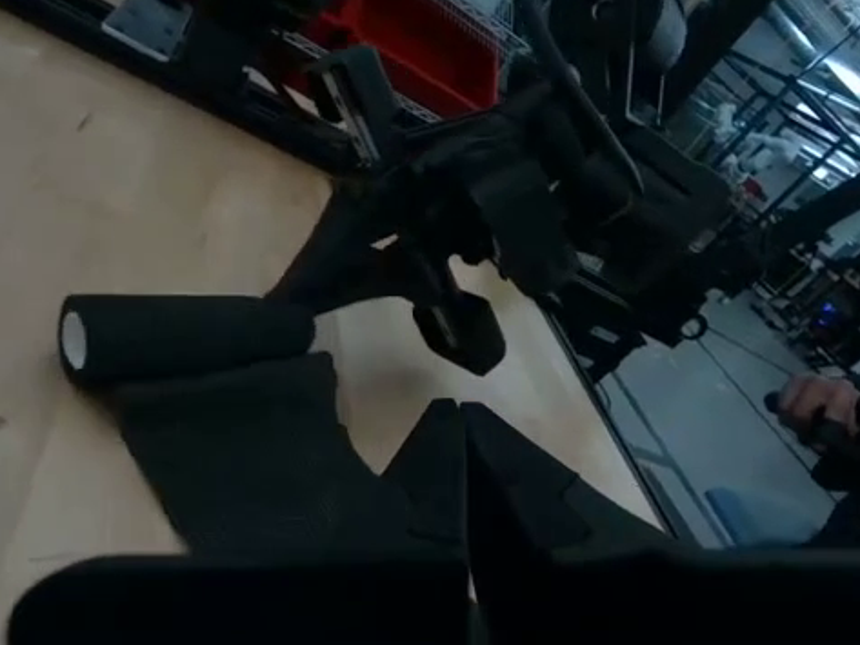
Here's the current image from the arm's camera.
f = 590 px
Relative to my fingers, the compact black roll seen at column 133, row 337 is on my left.
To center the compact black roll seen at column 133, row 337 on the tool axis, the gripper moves 4.7 inches left and 1.1 inches down.
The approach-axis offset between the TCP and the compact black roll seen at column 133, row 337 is 4.6 inches.
